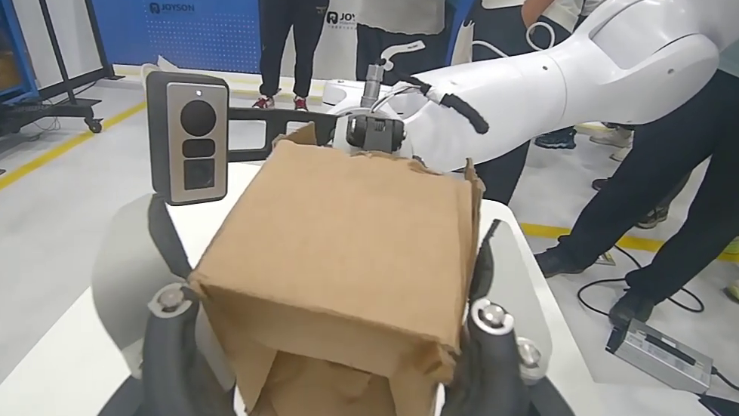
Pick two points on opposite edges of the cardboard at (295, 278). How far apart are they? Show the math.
Actual size ≈ 6.8 cm
Edges: (204, 254), (461, 323)
Size in the image = √((461 - 204)² + (323 - 254)²) = 266 px
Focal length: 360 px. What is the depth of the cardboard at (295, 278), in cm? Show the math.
Depth = focal length × actual size / size in the image = 360 × 6.8 / 266 = 9.2 cm
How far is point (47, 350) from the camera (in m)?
0.356
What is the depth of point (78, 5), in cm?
276.3
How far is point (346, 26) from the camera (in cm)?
266.7
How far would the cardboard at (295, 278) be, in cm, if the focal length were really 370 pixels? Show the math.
Depth = focal length × actual size / size in the image = 370 × 6.8 / 266 = 9.5 cm
